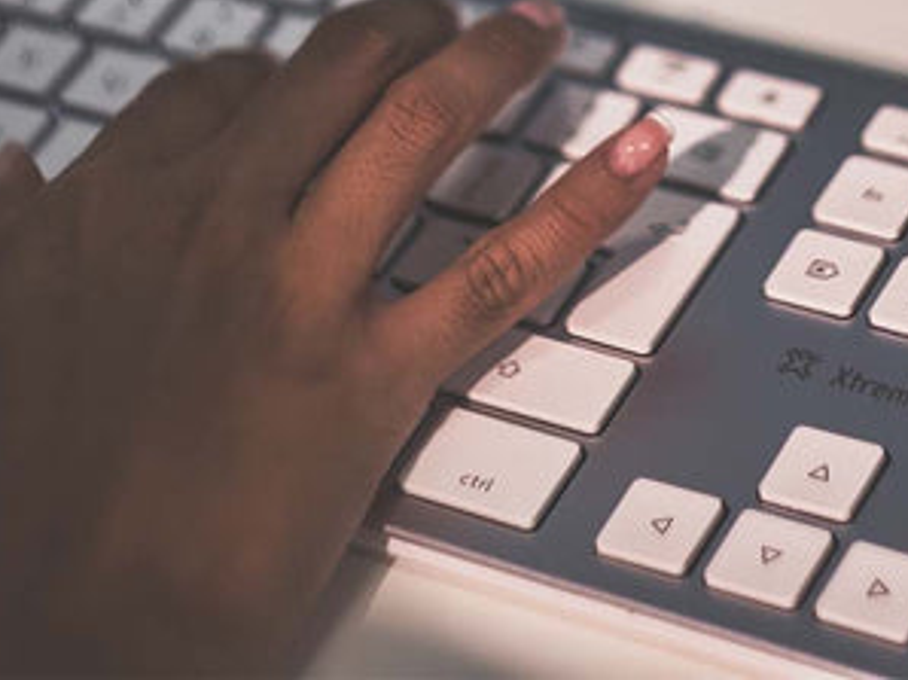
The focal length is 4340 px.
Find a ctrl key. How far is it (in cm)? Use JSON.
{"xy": [492, 468], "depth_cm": 72.7}
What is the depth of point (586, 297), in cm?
74.9
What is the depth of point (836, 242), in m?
0.751
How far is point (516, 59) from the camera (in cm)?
78.1
